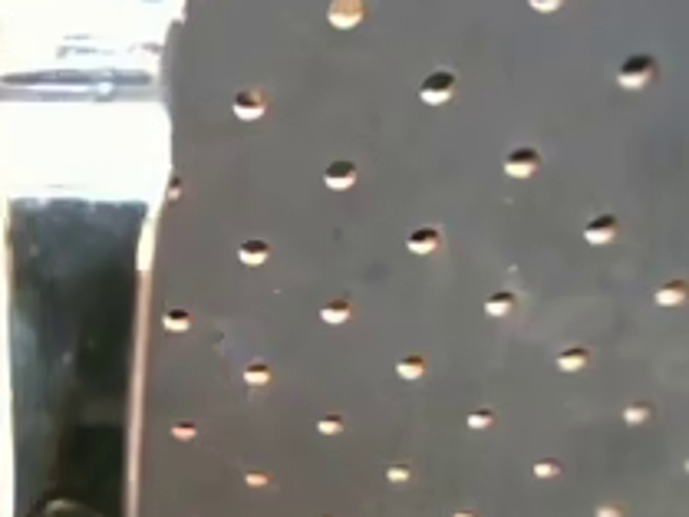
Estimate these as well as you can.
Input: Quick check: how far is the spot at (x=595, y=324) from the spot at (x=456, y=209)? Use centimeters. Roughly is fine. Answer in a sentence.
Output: The straight-line distance between the spot at (x=595, y=324) and the spot at (x=456, y=209) is 3 centimeters.
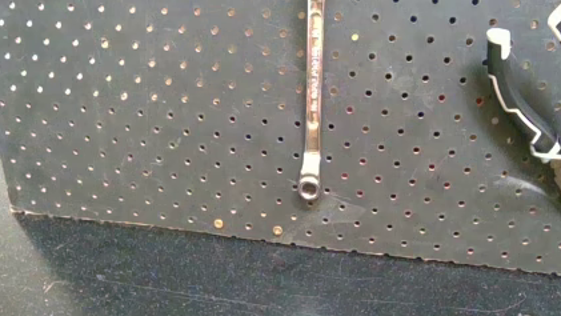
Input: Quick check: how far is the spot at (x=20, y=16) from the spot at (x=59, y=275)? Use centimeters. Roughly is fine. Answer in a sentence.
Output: The straight-line distance between the spot at (x=20, y=16) and the spot at (x=59, y=275) is 21 centimeters.
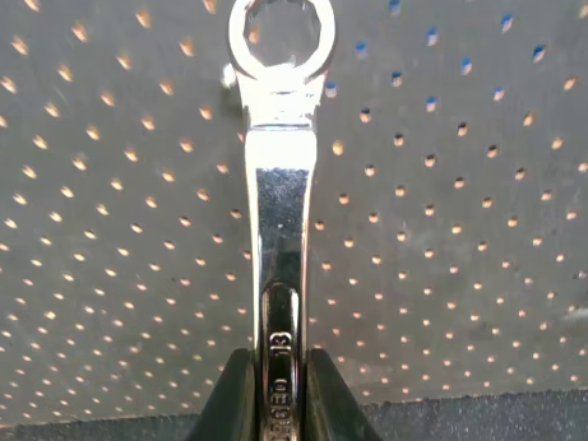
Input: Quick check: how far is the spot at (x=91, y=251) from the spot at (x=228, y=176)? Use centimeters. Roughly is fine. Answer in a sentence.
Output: The straight-line distance between the spot at (x=91, y=251) and the spot at (x=228, y=176) is 9 centimeters.
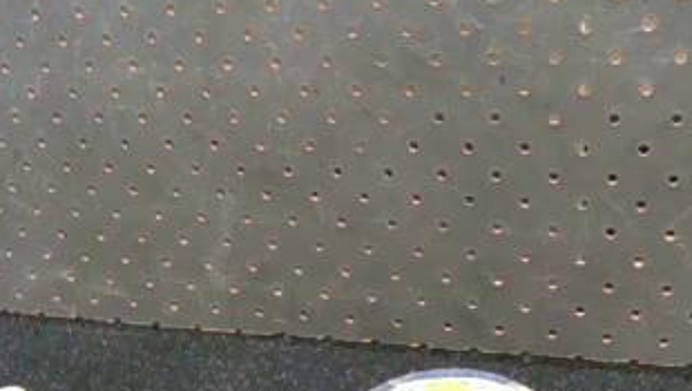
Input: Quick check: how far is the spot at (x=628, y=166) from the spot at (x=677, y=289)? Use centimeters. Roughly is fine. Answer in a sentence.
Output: The straight-line distance between the spot at (x=628, y=166) and the spot at (x=677, y=289) is 6 centimeters.
